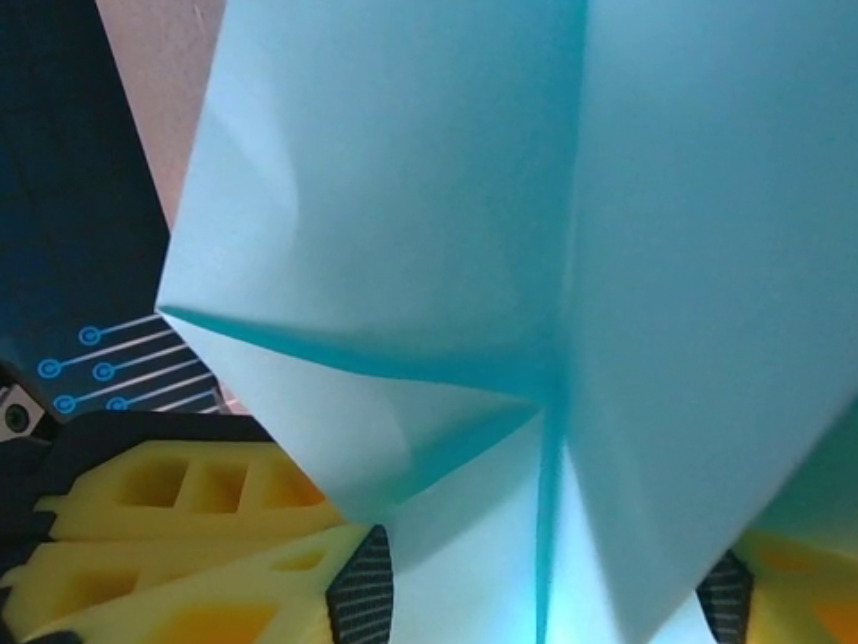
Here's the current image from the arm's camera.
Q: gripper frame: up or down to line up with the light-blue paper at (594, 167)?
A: up
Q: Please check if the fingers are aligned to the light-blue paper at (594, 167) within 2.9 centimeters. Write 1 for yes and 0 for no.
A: 0
